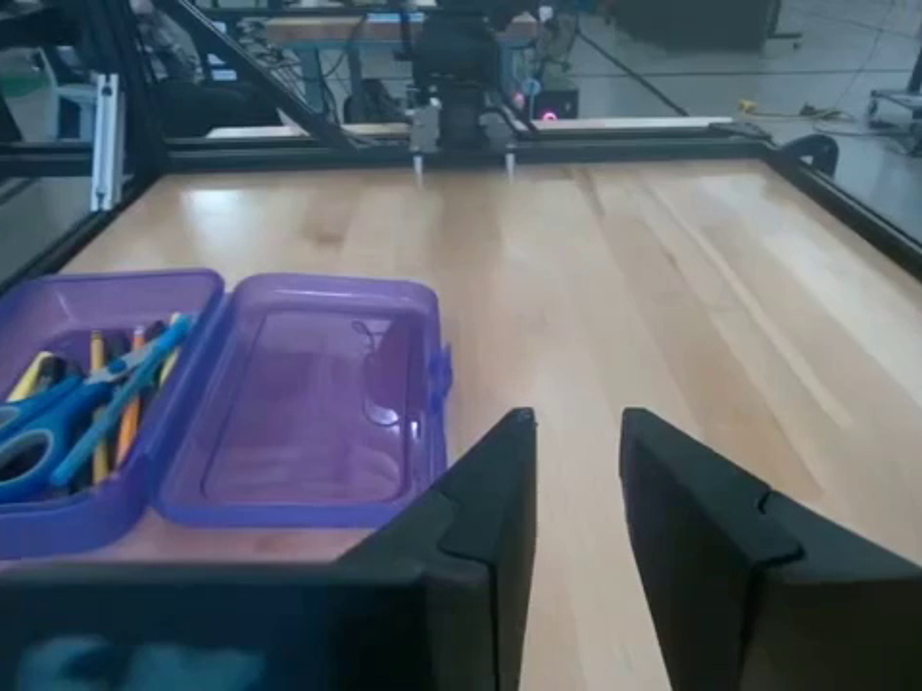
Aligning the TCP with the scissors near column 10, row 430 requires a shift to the left.
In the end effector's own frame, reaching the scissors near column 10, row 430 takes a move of 262 mm left, 94 mm down and 180 mm forward.
